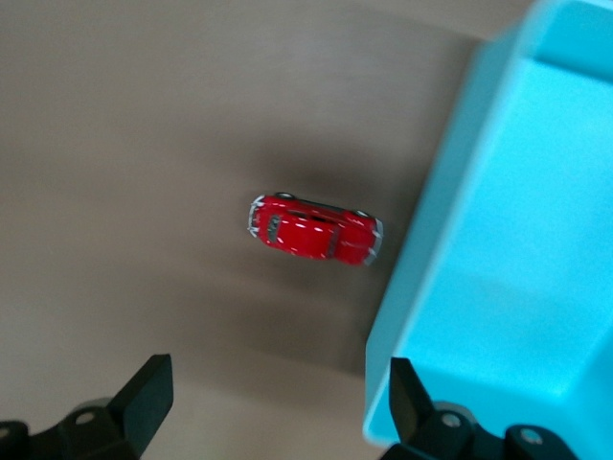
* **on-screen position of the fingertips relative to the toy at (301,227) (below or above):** below
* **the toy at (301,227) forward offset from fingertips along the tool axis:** 139 millimetres
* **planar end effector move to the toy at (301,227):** 6 millimetres to the right, 47 millimetres up
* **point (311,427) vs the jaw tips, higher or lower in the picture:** lower
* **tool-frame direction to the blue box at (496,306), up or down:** down
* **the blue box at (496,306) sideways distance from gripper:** 193 millimetres to the right
